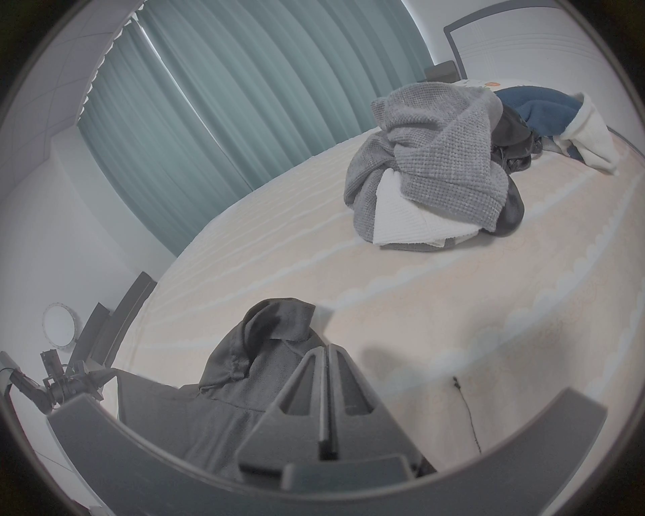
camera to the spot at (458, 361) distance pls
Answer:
0.081 meters or so.
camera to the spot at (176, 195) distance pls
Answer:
1.350 meters or so.
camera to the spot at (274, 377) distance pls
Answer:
0.121 meters or so.
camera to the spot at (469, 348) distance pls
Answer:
0.082 meters or so.
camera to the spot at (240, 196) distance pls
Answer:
1.408 meters or so.
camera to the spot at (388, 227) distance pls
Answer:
0.157 meters or so.
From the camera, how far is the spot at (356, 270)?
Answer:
The spot at (356, 270) sits about 0.176 meters away.
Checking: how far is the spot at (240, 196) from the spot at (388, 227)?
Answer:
Just about 1.567 meters.
